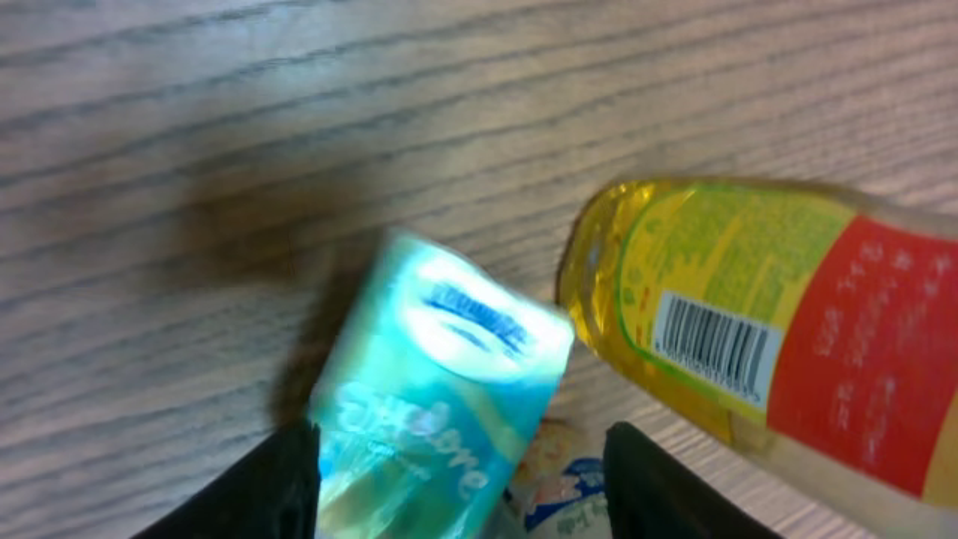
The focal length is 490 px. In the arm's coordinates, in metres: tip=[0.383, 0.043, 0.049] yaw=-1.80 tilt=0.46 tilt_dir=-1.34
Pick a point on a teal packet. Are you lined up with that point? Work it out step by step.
Teal packet: at (437, 387)
Going straight down, the gripper lands at: (432, 391)
Error right in the image ≈ 0.002 m
Error up in the image ≈ 0.000 m
Image right, in the arm's axes = (cos(yaw), sin(yaw)) = (cos(-1.80), sin(-1.80)) = (-0.227, -0.974)
Image up, in the arm's axes = (-sin(yaw), cos(yaw)) = (0.974, -0.227)
Move = error right × image right + error up × image up = 0.002 × (-0.227, -0.974) + 0.000 × (0.974, -0.227) = (0.000, -0.002) m
New position = tip + move = (0.383, 0.043) + (0.000, -0.002) = (0.383, 0.041) m
Distance to move = √(0.000² + (-0.002)²) = 0.002 m
Lined up (within 0.02 m)? 0.002 < 0.02, so yes
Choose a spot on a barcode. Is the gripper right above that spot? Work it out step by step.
Barcode: at (713, 342)
Going straight down, the gripper lands at: (432, 391)
Error right in the image ≈ 0.053 m
Error up in the image ≈ 0.016 m
Image right, in the arm's axes = (cos(yaw), sin(yaw)) = (cos(-1.80), sin(-1.80)) = (-0.227, -0.974)
Image up, in the arm's axes = (-sin(yaw), cos(yaw)) = (0.974, -0.227)
Move = error right × image right + error up × image up = 0.053 × (-0.227, -0.974) + 0.016 × (0.974, -0.227) = (0.004, -0.055) m
New position = tip + move = (0.383, 0.043) + (0.004, -0.055) = (0.387, -0.012) m
Distance to move = √(0.004² + (-0.055)²) = 0.055 m
Lined up (within 0.02 m)? 0.055 ≥ 0.02, so no
